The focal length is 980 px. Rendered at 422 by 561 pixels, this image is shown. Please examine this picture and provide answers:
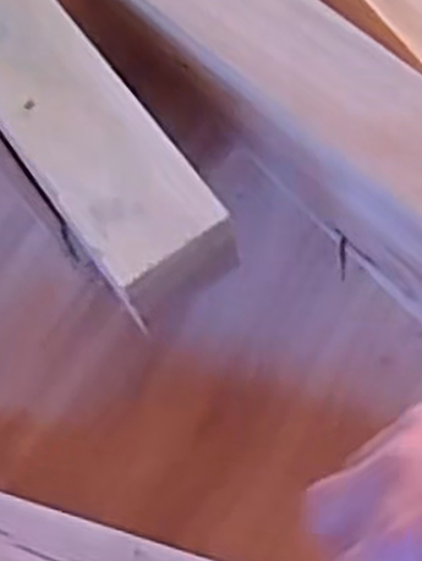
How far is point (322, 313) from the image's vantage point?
54.8 centimetres

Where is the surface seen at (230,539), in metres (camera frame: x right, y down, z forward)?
(0.010, 0.126, 0.494)

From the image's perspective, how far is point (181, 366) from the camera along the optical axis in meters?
0.532

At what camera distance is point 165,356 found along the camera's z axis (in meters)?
0.534

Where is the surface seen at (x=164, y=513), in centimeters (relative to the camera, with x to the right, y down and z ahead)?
(-2.2, 11.4, 50.0)

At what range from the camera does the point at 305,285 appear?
0.556 metres

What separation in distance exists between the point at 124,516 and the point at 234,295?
0.436 ft

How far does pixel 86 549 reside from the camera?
0.455 m

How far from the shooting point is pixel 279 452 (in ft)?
1.667

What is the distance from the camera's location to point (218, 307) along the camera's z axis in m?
0.553

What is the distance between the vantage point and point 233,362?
535 mm

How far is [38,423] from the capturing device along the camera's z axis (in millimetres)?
534

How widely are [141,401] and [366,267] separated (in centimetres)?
14.2

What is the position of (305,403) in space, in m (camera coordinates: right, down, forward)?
(0.050, 0.064, 0.522)

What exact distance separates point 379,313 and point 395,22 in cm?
16.3
